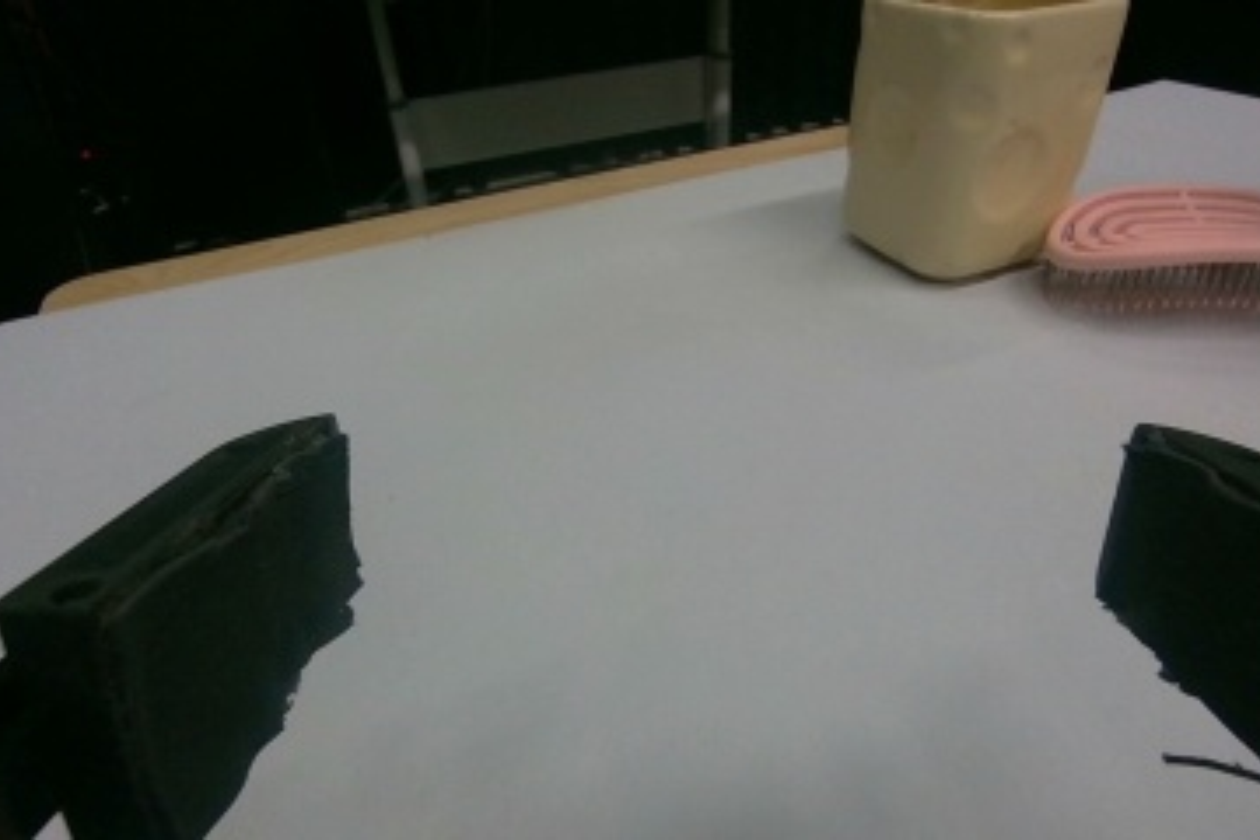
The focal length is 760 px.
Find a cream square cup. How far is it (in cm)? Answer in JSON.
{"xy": [981, 71], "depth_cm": 28.4}
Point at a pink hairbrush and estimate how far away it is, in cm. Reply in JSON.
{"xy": [1156, 250], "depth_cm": 29.0}
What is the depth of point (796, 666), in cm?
18.6
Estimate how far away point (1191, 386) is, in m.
0.274
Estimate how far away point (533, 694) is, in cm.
18.3
